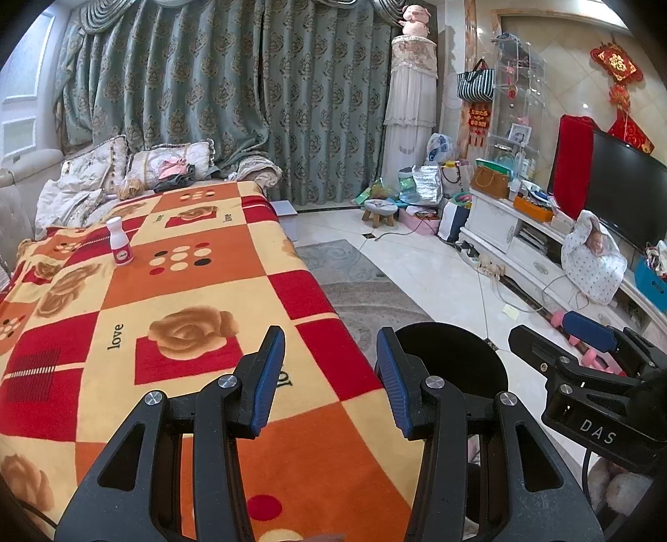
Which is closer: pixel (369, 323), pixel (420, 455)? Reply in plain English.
Pixel (420, 455) is nearer the lens.
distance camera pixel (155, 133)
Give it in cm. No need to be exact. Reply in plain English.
That's 131 cm.
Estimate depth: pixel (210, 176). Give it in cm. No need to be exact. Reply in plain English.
Its depth is about 136 cm.
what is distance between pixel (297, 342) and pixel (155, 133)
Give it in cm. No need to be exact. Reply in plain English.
roughly 189 cm
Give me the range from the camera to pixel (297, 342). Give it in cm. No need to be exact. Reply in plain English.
Looks like 32 cm.
